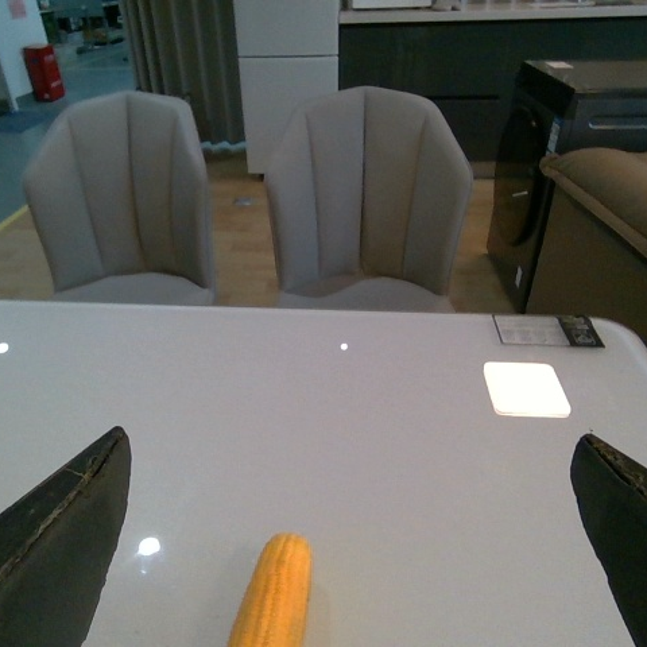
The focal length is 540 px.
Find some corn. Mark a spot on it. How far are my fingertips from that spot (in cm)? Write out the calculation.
Where the fingertips would meet: at (348, 450), depth ≈ 10.0 cm
Corn: at (275, 599), depth ≈ 36.8 cm
Forward = object depth − fingertip depth = 36.8 − 10.0 = 26.8 cm
Right of the fingertips ≈ -2.9 cm
Down from the fingertips ≈ 16.3 cm
Straight-line distance = √(forward² + right² + down²) = √(26.8² + (-2.9)² + 16.3²) = 31.5 cm
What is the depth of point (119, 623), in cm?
40.9
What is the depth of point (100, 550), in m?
0.087
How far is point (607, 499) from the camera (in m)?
0.089
